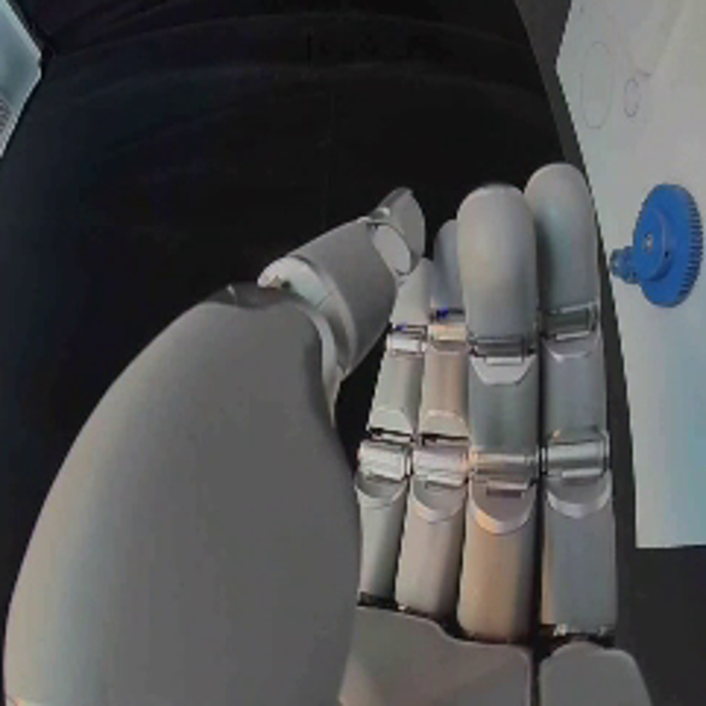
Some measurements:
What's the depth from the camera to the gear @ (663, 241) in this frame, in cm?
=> 19.1cm
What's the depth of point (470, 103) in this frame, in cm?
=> 74.6cm
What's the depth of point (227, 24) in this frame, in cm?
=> 97.3cm
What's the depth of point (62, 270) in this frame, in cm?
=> 78.3cm
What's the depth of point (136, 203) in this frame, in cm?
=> 79.6cm
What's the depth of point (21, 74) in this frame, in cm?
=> 114.5cm
